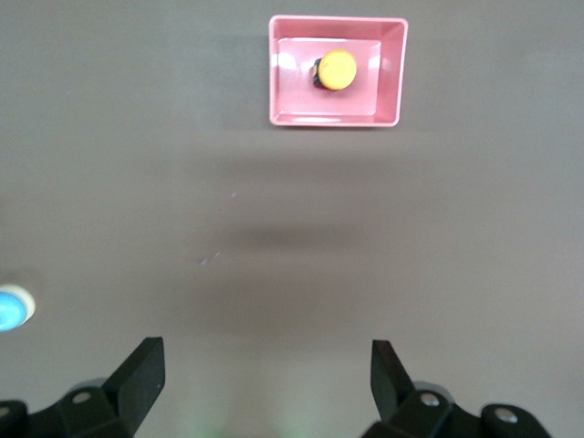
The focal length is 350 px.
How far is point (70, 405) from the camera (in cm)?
10.1
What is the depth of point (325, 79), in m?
0.368
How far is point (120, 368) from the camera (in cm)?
12.4
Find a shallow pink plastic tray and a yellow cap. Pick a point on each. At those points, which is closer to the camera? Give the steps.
Shallow pink plastic tray: at (301, 38), depth ≈ 42.4 cm
Yellow cap: at (338, 67), depth ≈ 36.6 cm
Compare the depths: 36.6 < 42.4
Closer to the camera: yellow cap
